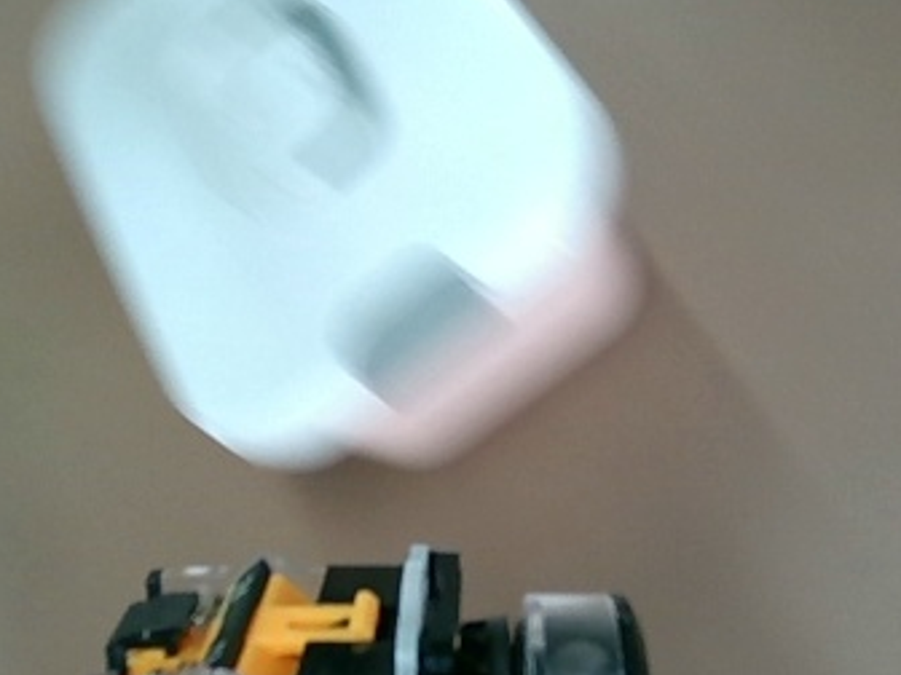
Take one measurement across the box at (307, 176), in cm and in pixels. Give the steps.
Real size ≈ 24.7 cm
Opposite edges: (133, 316), (522, 5)
Size in pixels = √((522 - 133)² + (316 - 5)²) = 498 px
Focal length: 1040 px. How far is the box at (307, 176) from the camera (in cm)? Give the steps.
Depth = focal length · real size / size in pixels = 1040 · 24.7 / 498 = 51.6 cm
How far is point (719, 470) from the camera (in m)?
0.54
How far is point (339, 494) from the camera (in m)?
0.63
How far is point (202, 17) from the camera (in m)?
0.57
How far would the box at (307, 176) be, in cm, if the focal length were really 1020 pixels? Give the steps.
Depth = focal length · real size / size in pixels = 1020 · 24.7 / 498 = 50.6 cm
